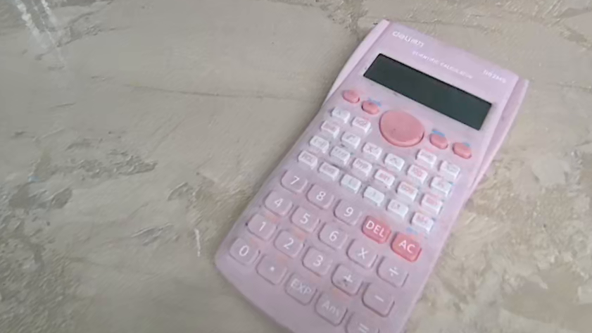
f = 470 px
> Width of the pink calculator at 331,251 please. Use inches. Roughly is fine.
3
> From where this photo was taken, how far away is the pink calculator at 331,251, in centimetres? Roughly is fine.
18
